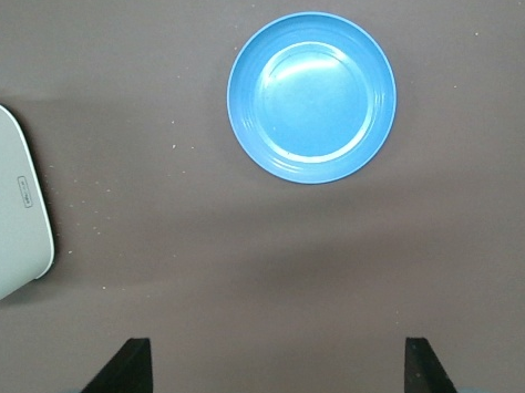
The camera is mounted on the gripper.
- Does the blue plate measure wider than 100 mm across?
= Yes
